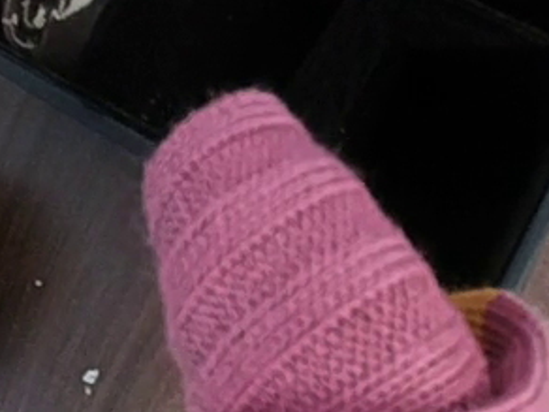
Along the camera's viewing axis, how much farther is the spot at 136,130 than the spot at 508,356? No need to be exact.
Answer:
approx. 4 in
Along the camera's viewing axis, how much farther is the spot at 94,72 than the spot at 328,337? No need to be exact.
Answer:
approx. 6 in
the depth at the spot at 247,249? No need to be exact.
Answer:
approx. 3 in
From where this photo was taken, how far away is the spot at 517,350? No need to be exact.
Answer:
approx. 3 in
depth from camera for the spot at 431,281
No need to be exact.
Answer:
approx. 3 in
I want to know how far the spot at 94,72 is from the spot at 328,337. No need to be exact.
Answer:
approx. 7 in
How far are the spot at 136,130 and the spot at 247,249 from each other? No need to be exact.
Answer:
approx. 5 in
